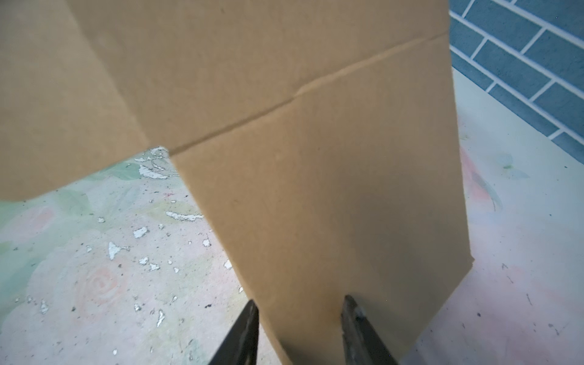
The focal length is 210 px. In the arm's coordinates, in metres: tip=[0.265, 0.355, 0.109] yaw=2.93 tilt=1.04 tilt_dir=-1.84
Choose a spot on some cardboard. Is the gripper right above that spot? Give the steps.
Cardboard: at (295, 100)
Where the gripper would land: (296, 306)
Gap right in the image: about -0.006 m
Gap up in the image: about 0.061 m
Image right, in the arm's axes = (cos(yaw), sin(yaw)) = (cos(2.93), sin(2.93)) = (-0.978, 0.210)
Image up, in the arm's axes = (-sin(yaw), cos(yaw)) = (-0.210, -0.978)
Move = gap right * image right + gap up * image up = -0.006 * (-0.978, 0.210) + 0.061 * (-0.210, -0.978) = (-0.007, -0.061) m
Goal = tip + move = (0.265, 0.355) + (-0.007, -0.061) = (0.258, 0.294) m
Distance to move = sqrt((-0.007)^2 + (-0.061)^2) = 0.061 m
Lined up (within 0.02 m)? 0.061 >= 0.02, so no
